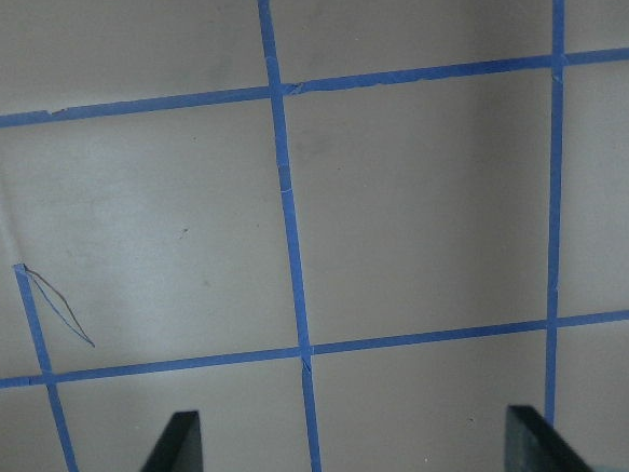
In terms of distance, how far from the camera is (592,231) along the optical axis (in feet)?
1.507

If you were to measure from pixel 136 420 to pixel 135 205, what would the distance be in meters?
0.218

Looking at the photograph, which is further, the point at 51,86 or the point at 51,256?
the point at 51,256

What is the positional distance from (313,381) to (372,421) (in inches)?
2.98

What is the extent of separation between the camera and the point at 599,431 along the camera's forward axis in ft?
1.688

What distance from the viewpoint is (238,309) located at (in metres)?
0.468

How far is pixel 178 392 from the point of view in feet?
1.603

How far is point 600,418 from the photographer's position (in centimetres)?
51.0

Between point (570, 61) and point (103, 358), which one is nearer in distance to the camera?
point (570, 61)

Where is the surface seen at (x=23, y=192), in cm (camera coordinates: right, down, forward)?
(-25.4, -3.8, 43.4)

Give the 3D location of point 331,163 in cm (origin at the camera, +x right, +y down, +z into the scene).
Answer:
(1.5, -6.3, 43.7)

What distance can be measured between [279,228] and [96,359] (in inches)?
8.58

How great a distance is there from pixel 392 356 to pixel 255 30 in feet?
1.053

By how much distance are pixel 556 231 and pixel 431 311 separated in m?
0.136

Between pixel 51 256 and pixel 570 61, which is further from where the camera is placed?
pixel 51 256

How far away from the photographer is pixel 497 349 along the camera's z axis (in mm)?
487

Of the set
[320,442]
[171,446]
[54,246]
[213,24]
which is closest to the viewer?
[171,446]

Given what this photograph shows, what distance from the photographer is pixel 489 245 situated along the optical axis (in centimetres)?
46.0

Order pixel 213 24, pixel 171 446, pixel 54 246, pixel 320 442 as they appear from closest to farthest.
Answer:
pixel 171 446 → pixel 213 24 → pixel 54 246 → pixel 320 442

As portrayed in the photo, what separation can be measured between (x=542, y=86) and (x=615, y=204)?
13.0 centimetres

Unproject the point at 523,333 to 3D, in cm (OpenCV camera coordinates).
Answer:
(20.3, 9.4, 48.3)

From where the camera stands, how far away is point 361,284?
1.529ft

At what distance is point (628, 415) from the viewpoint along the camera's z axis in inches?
20.09
